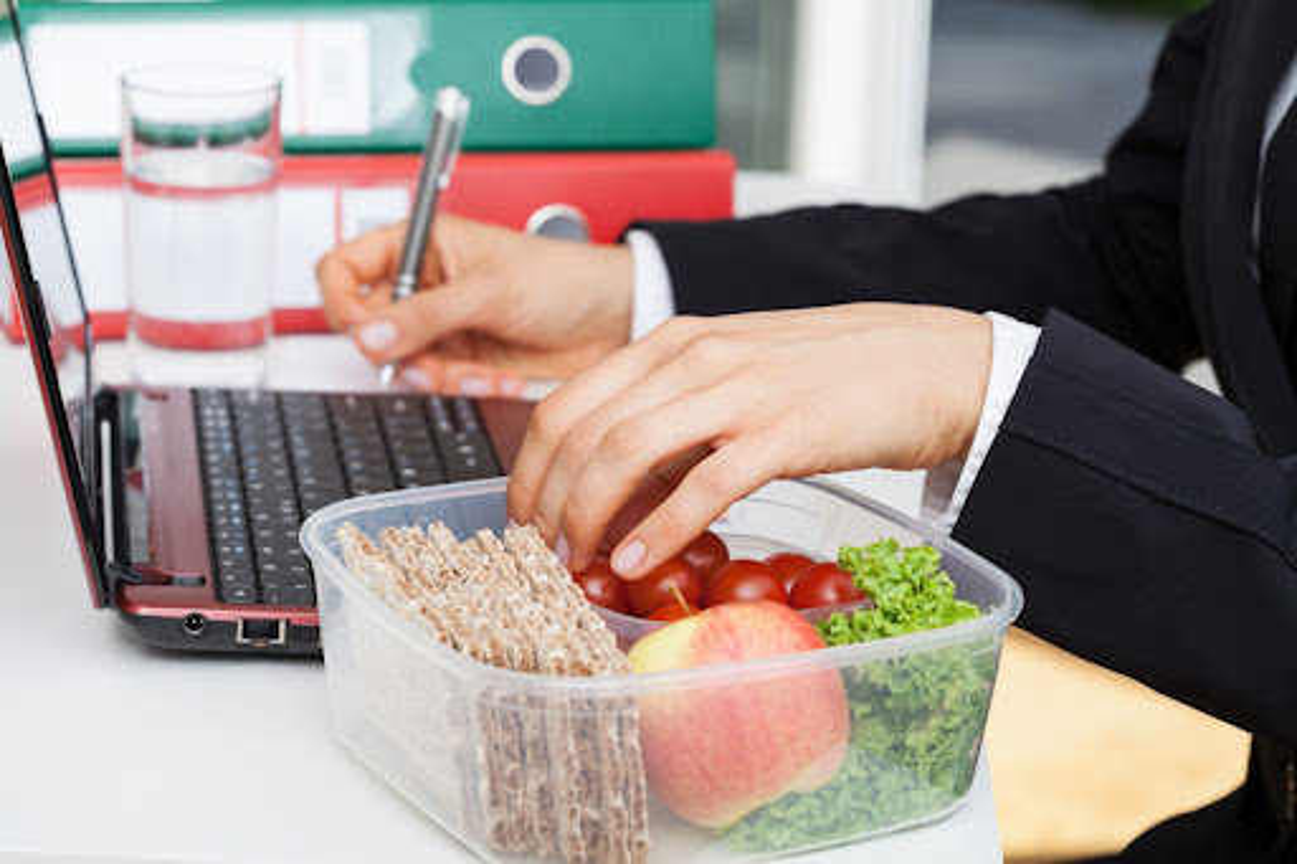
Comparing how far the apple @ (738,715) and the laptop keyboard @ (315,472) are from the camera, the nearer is the apple.
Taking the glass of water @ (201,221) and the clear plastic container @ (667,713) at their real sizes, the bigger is the clear plastic container.
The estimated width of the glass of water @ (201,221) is 6.4 cm.
